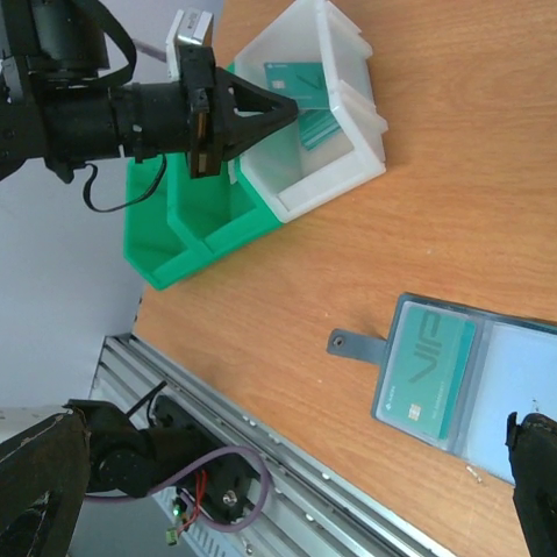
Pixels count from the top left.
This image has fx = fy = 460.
Getting the small bifold card holder at <462, 366> to the small strap at <345, 343> means moving it which way on screen, right or left?
A. right
B. left
=> B
Is it true that advancing the gripper 9 centimeters would make its fingertips undershoot the small bifold card holder at <462, 366>?
A. No
B. Yes
=> B
